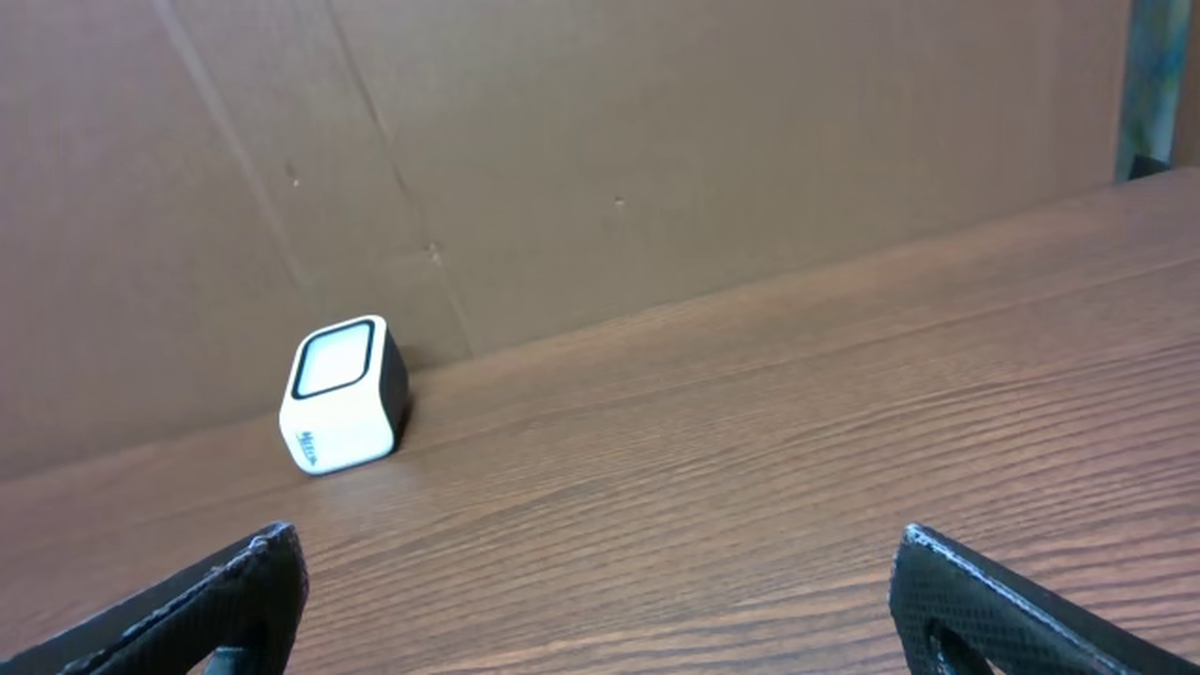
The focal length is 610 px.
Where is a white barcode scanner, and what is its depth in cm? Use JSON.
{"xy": [344, 413], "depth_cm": 50.4}
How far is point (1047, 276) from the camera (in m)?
0.476
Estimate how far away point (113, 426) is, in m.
0.717
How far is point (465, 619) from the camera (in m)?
0.337
